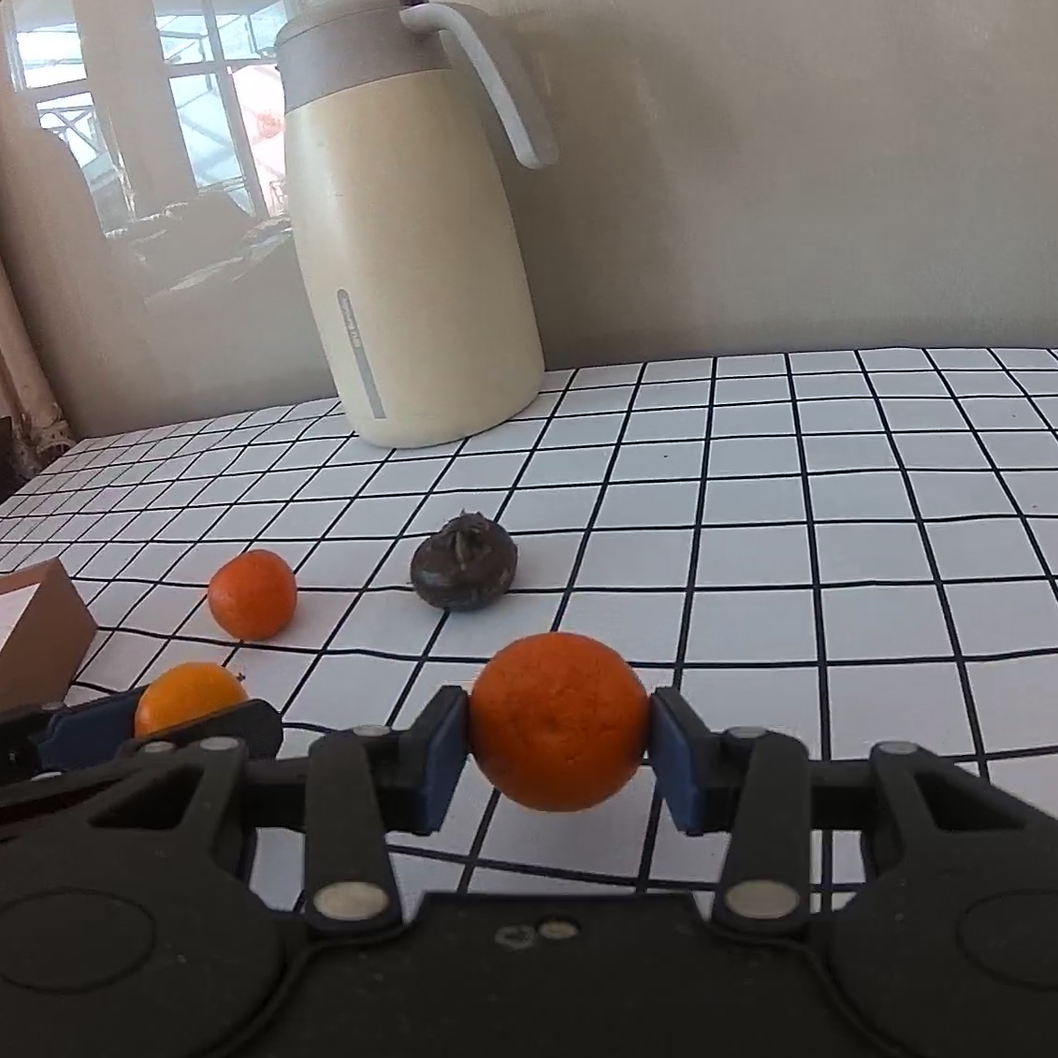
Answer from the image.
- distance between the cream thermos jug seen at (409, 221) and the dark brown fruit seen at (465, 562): 0.203 m
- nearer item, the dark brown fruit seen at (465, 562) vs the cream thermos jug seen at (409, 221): the dark brown fruit
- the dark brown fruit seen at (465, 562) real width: 0.043 m
